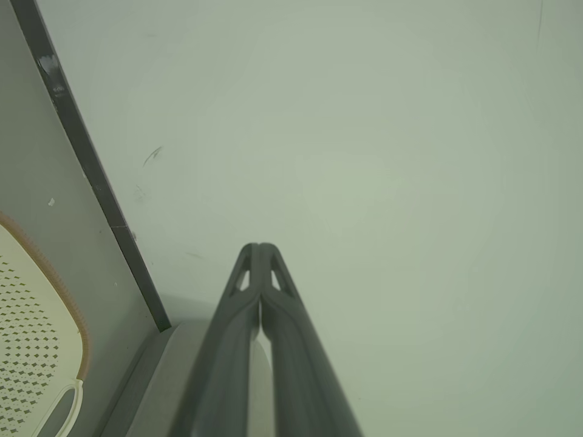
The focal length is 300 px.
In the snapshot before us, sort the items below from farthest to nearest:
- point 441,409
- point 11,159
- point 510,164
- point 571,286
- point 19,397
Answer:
point 441,409 > point 571,286 > point 510,164 > point 11,159 > point 19,397

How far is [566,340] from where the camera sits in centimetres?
72.5

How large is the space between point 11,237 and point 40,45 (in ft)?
1.305

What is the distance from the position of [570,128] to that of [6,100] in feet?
3.049

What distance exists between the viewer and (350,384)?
2.930 feet

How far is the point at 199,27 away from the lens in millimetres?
458

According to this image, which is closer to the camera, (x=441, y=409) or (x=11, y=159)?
(x=11, y=159)

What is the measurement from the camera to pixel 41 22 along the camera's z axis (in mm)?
451

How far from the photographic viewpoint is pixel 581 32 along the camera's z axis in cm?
41.5

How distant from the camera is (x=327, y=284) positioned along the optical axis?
27.93 inches

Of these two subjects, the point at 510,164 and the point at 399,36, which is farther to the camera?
the point at 510,164

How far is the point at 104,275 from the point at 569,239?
963mm

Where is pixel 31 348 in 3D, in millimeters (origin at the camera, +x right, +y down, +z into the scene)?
(-373, 190, 384)

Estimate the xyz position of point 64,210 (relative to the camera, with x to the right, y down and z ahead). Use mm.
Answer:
(-444, -15, 535)

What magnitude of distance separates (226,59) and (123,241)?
0.483 meters

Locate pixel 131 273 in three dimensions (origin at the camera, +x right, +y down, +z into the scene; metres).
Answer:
(-0.410, 0.143, 0.729)

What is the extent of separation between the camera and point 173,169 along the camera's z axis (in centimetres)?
58.7

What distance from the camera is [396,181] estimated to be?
1.867ft

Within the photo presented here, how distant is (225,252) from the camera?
68.3cm

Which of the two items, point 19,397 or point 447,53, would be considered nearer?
point 19,397

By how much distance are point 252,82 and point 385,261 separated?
1.496 ft

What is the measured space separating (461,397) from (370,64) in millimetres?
952

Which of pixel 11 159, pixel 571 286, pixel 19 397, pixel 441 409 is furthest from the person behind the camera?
pixel 441 409
